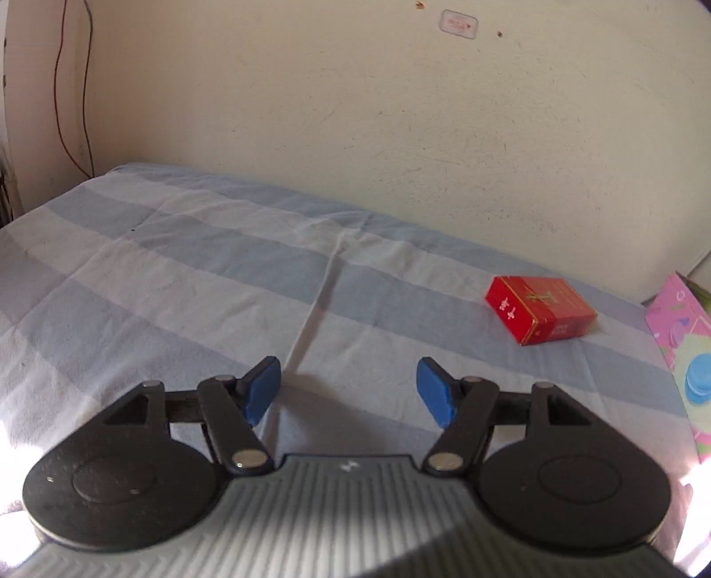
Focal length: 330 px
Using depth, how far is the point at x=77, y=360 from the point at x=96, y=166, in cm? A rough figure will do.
The distance is about 51 cm.

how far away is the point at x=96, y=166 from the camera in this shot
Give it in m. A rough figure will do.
Estimated at 0.45 m.

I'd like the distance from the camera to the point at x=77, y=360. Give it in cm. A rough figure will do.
Estimated at 14 cm.

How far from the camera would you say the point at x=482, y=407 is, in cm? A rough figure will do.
I'd estimate 8 cm.

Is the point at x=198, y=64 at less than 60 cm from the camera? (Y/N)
Y.

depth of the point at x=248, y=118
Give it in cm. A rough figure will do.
It's roughly 35 cm from the lens.

